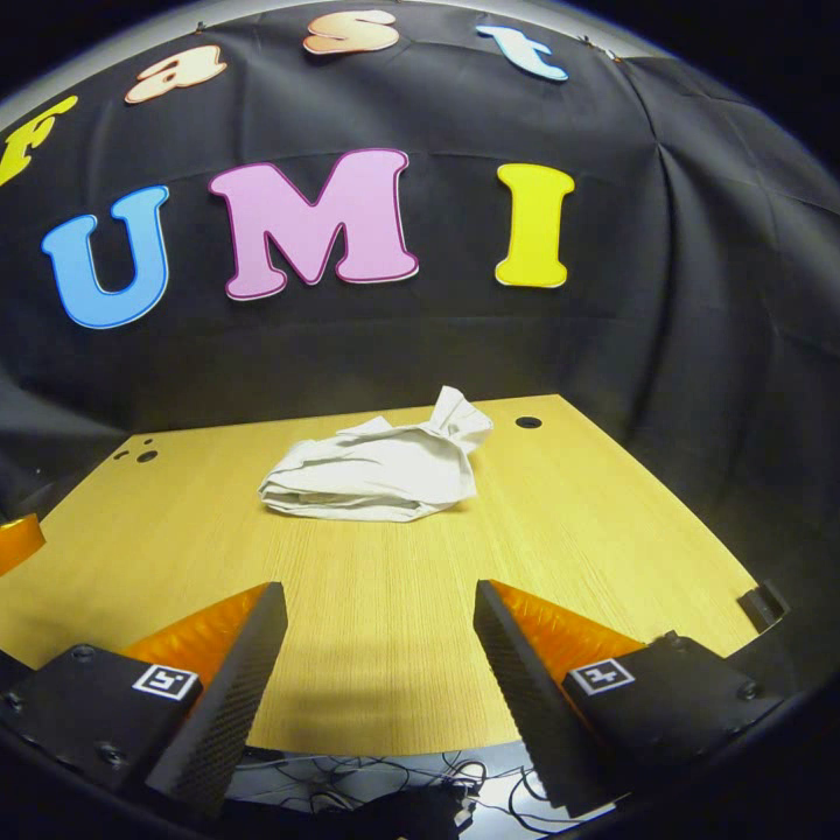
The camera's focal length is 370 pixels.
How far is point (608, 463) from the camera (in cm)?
56.1
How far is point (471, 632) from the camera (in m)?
0.319
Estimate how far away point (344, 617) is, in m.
0.357
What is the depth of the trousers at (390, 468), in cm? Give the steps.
Physical size ≈ 35.6 cm
Endpoints: (276, 511), (489, 432)
Size in the image = √((489 - 276)² + (511 - 432)²) = 227 px
Depth = focal length · physical size / size in the image = 370 · 35.6 / 227 = 58.0 cm
